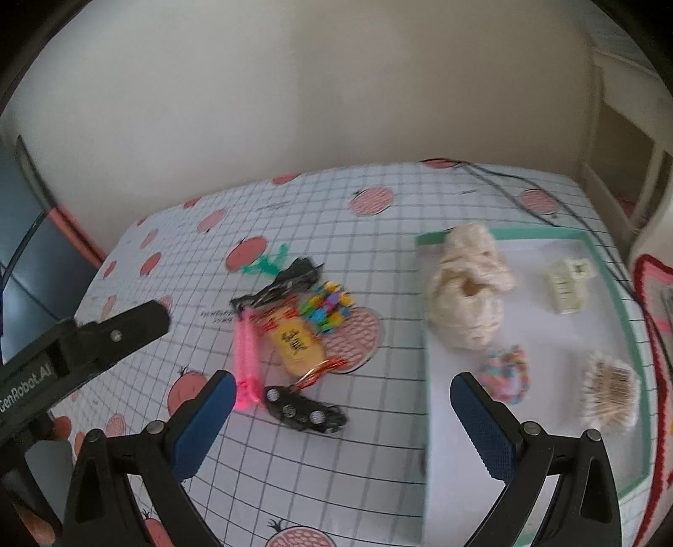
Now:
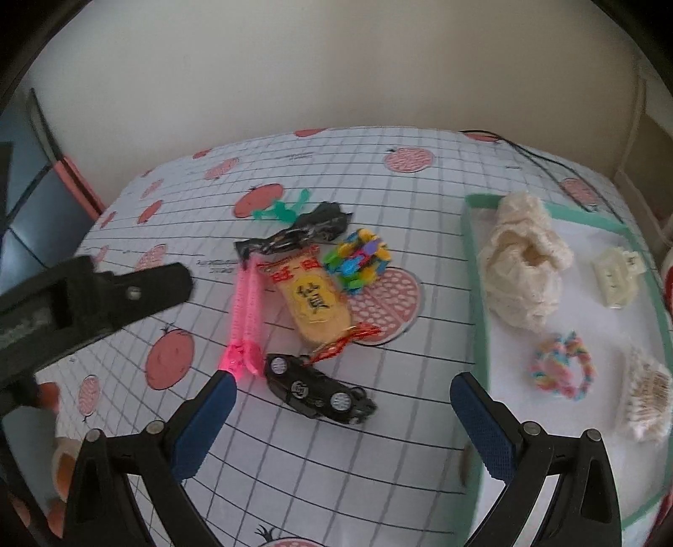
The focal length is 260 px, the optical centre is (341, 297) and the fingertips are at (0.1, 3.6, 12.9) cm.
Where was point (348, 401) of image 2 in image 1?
[323, 416]
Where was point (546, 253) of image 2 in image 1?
[482, 282]
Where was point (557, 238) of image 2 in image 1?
[494, 266]
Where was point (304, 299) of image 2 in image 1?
[287, 343]
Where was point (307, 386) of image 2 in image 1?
[294, 408]
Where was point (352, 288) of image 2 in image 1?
[324, 330]
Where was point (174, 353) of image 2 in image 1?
[191, 390]
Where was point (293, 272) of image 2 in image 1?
[278, 322]
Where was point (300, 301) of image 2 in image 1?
[285, 345]
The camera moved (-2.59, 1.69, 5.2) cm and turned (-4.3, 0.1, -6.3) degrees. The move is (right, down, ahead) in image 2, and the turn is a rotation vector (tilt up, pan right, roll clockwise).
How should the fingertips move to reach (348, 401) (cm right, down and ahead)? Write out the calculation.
Match in image 1: (323, 416)
Lens distortion: too large to triangulate
Depth by eye ≈ 12.7 cm
Right of the camera ≈ 0.4 cm
Down from the camera ≈ 5.4 cm
From the fingertips = (right, down, depth) - fingertips = (0.4, 5.4, 12.7) - (0.1, 3.6, 12.9) = (0.3, 1.8, -0.2) cm
Between the fingers? maybe
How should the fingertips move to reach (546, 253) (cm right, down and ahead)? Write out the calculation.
Match in image 1: (482, 282)
Lens distortion: too large to triangulate
Depth by eye ≈ 13.6 cm
Right of the camera ≈ 14.2 cm
Down from the camera ≈ -3.1 cm
From the fingertips = (right, down, depth) - fingertips = (14.2, -3.1, 13.6) - (0.1, 3.6, 12.9) = (14.1, -6.7, 0.7) cm
Between the fingers? no
